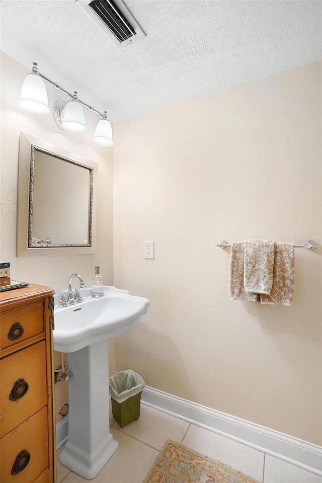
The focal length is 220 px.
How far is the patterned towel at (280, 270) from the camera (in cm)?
116.4
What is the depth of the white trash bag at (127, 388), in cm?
155.2
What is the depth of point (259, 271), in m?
1.19
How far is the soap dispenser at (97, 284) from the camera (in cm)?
146.9
